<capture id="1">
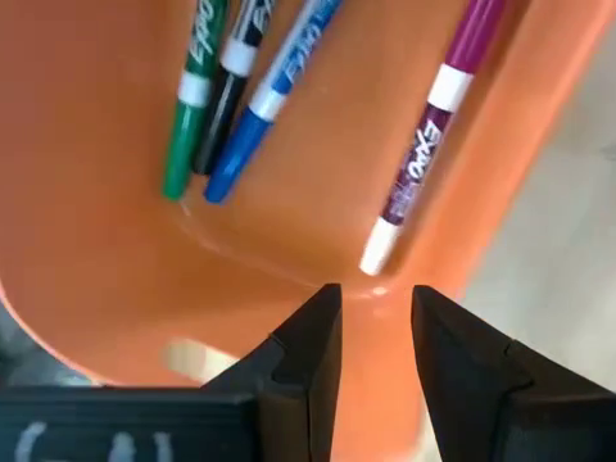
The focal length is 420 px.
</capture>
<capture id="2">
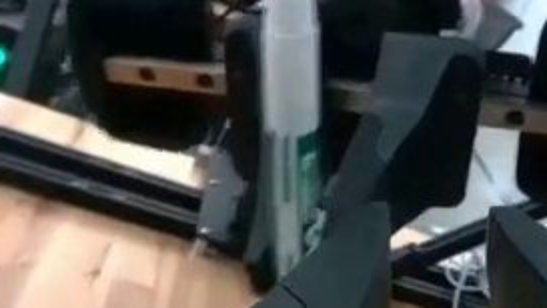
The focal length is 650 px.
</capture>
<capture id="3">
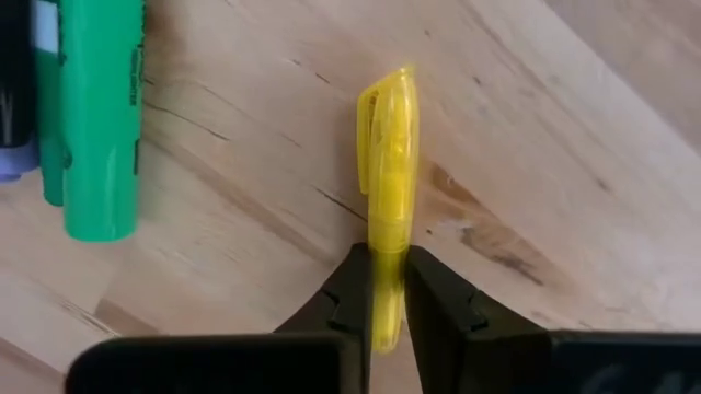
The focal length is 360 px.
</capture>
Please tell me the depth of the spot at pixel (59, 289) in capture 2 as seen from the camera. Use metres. 0.555 m
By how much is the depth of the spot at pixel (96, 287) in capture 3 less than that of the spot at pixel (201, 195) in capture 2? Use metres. 0.637 m
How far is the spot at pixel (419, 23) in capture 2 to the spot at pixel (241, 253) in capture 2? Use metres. 0.494 m
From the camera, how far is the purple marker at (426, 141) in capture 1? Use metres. 0.147 m
